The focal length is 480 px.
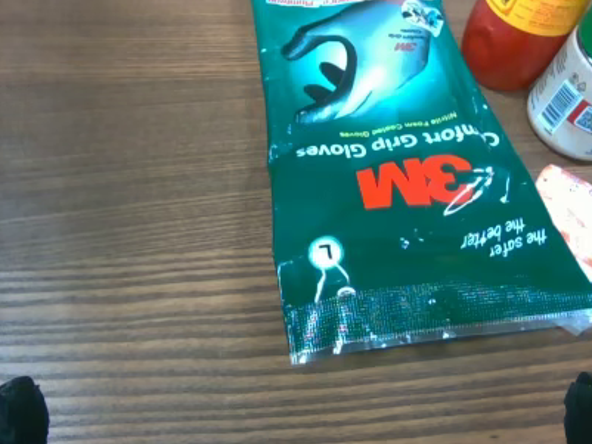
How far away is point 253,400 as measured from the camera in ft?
0.685

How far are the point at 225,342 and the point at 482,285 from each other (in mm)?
120

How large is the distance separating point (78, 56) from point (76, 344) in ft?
0.595

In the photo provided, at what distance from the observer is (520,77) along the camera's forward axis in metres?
0.298

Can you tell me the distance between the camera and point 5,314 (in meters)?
0.221

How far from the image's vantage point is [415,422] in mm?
208

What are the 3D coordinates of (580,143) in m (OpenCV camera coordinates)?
(0.170, -0.047, 0.278)

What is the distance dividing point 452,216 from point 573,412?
14.4 cm

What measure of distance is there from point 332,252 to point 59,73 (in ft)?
0.669

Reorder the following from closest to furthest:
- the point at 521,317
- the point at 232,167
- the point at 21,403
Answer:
the point at 21,403, the point at 521,317, the point at 232,167

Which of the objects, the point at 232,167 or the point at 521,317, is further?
the point at 232,167

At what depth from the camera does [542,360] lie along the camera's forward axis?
22.5 centimetres

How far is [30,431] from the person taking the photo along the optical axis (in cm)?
9.0

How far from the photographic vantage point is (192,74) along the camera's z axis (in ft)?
0.987

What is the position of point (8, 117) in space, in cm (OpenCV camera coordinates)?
(-16.1, -5.9, 27.5)

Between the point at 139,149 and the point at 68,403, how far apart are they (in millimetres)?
135

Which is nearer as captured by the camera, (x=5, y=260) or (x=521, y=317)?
(x=521, y=317)

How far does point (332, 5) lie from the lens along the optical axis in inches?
12.48

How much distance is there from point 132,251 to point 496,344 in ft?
0.607

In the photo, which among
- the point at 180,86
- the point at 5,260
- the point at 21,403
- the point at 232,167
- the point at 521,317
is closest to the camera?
the point at 21,403

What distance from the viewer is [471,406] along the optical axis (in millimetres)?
213

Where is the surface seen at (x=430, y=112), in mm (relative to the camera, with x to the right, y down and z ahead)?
(75, -61, 264)

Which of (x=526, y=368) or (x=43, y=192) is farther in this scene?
(x=43, y=192)
